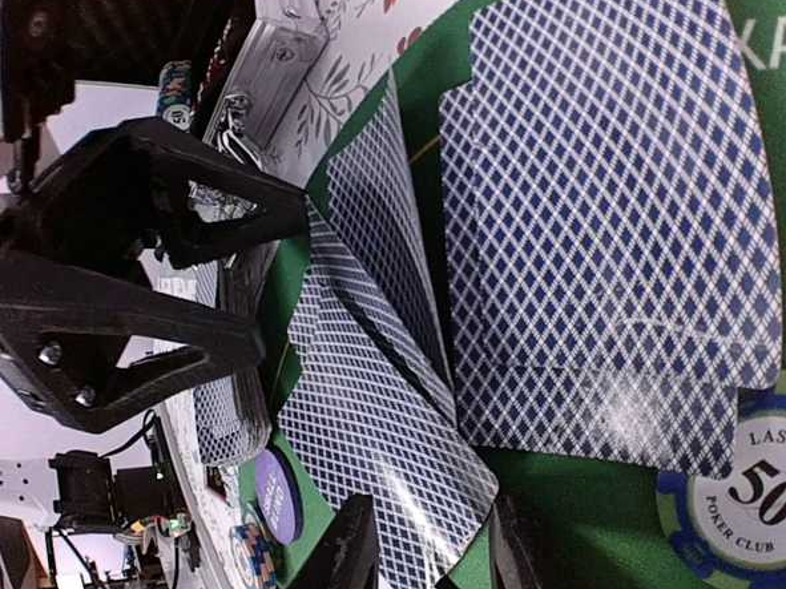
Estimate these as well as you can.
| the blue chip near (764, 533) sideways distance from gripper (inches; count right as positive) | +2.0 |
